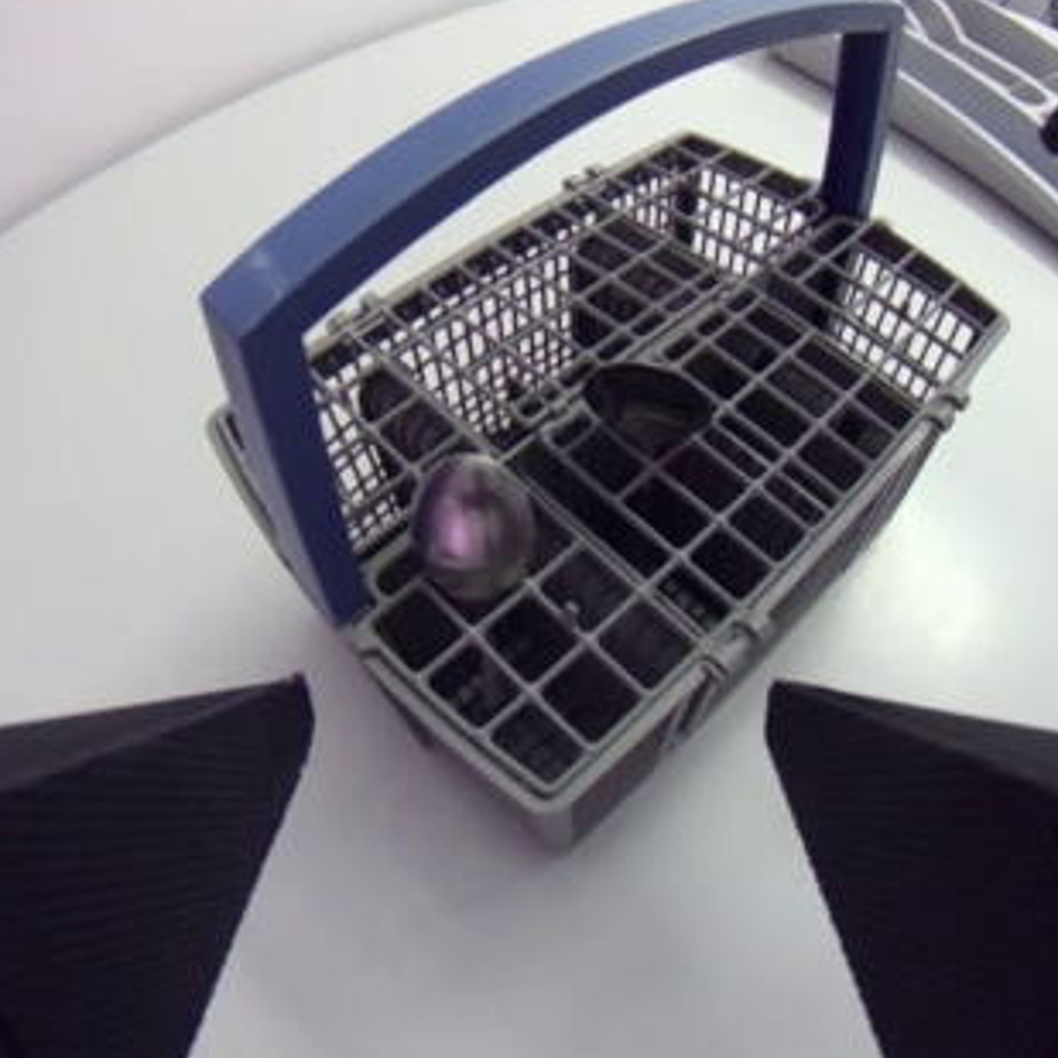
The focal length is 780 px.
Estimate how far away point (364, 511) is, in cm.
19.3
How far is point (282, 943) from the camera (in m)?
0.240
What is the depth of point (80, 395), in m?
0.388
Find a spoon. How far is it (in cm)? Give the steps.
Location: (481, 522)
Opposite edges: (475, 453), (475, 600)
Span in pixels = 600 - 453 = 147 px
True span ≈ 3.3 cm
Distance from the camera = focal length * true span / span in pixels = 780 * 3.3 / 147 = 17.5 cm
